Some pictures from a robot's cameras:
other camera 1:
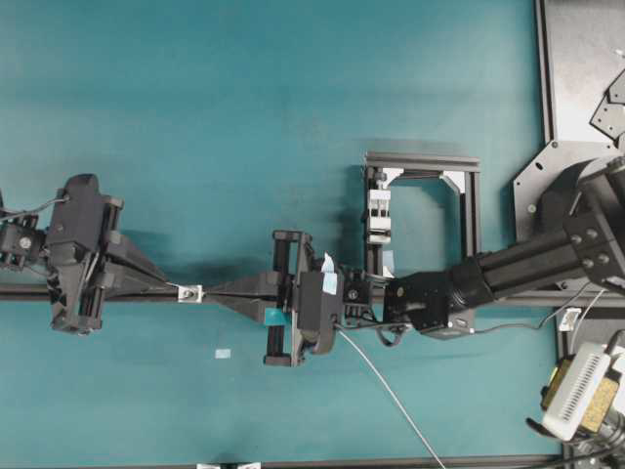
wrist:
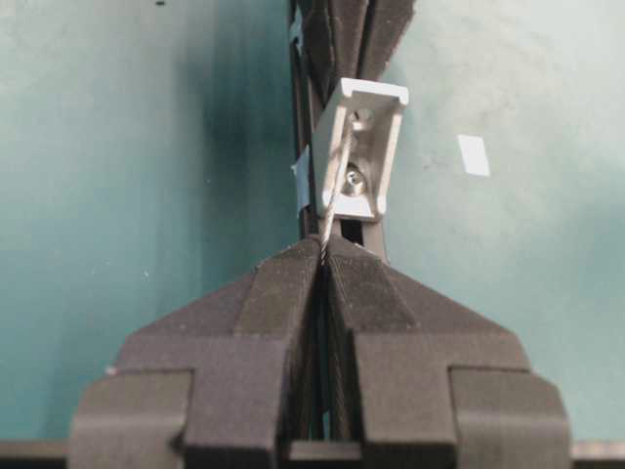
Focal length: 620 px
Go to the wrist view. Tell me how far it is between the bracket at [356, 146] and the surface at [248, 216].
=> The direct distance between the bracket at [356, 146] and the surface at [248, 216] works out to 4.7 cm.
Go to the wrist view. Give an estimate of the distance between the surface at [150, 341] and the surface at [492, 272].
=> In the real scene, the surface at [150, 341] and the surface at [492, 272] are separated by 16.1 cm, point to point.
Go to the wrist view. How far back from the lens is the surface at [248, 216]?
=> The distance between the lens and the surface at [248, 216] is 20.9 cm.
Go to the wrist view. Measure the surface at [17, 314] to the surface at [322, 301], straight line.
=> The Euclidean distance from the surface at [17, 314] to the surface at [322, 301] measures 8.9 cm.
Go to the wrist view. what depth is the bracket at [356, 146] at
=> The bracket at [356, 146] appears at a camera distance of 18.2 cm.
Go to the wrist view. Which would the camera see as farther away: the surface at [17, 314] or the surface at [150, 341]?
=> Out of the surface at [17, 314] and the surface at [150, 341], the one further from the camera is the surface at [17, 314].
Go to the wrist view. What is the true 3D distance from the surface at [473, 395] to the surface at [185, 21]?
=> In the real scene, the surface at [473, 395] and the surface at [185, 21] are separated by 20.0 cm, point to point.
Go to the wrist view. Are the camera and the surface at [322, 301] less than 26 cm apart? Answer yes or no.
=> yes
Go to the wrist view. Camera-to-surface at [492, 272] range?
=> In camera coordinates, the surface at [492, 272] has a depth of 22.5 cm.
